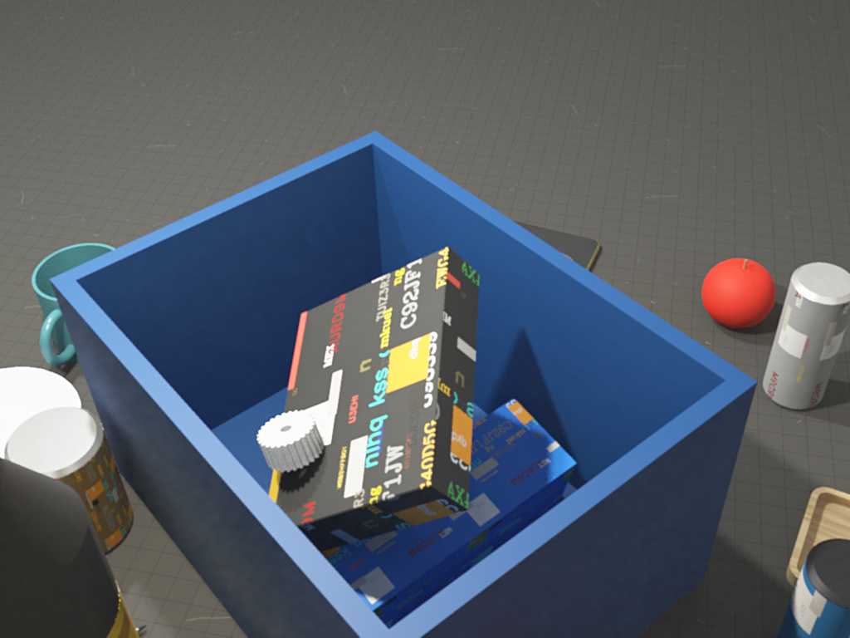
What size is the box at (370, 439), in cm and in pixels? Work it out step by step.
Physical size ≈ 19.5 cm
Edge pixels: (366, 538), (379, 278)
Size in the image = √((379 - 366)² + (538 - 278)²) = 260 px
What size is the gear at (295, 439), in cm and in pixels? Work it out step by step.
Physical size ≈ 4.0 cm
Edge pixels: (263, 452), (319, 431)
Size in the image = √((319 - 263)² + (452 - 431)²) = 60 px
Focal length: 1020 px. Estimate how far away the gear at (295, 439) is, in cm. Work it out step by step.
Distance = focal length × physical size / size in the image = 1020 × 4.0 / 60 = 68.0 cm
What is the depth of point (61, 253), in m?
0.998
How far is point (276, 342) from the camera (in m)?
0.918
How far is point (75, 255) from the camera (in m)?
1.007
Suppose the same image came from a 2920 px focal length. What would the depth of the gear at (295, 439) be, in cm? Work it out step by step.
Distance = focal length × physical size / size in the image = 2920 × 4.0 / 60 = 194.7 cm
